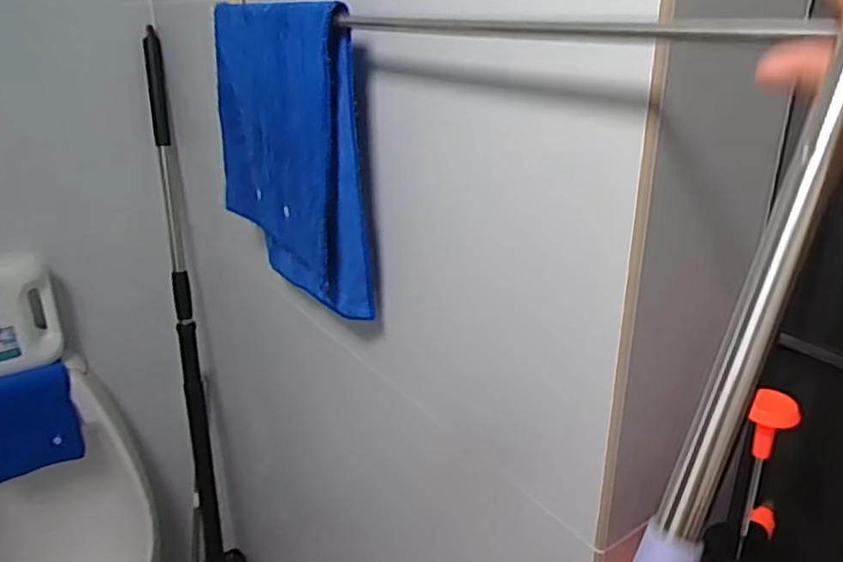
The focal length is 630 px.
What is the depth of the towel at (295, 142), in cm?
64.7
